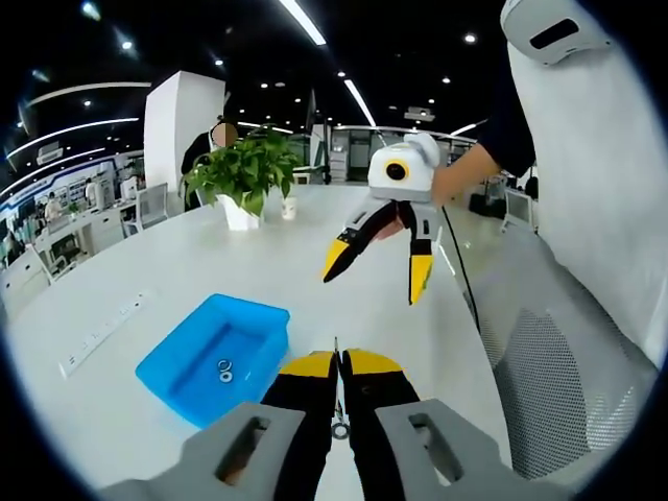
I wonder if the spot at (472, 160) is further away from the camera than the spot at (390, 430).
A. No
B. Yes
B
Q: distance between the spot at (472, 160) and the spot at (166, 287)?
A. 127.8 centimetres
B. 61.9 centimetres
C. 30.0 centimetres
B
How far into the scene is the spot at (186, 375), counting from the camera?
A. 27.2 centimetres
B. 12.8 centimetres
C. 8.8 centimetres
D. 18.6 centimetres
D
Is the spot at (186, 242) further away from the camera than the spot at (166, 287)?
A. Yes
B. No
A
